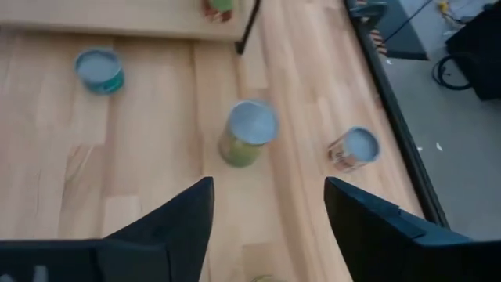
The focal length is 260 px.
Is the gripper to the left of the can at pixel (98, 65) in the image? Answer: no
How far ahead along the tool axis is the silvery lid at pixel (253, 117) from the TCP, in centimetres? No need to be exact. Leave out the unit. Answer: 23
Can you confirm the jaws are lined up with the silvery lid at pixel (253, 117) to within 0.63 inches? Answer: no
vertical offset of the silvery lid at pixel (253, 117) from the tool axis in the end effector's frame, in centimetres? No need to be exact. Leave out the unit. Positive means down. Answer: 3
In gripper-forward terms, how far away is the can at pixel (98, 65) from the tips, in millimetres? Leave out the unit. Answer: 309
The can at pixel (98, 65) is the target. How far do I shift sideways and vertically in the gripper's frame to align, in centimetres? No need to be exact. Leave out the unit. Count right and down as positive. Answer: (-24, -3)
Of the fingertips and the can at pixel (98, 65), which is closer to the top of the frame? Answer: the can at pixel (98, 65)
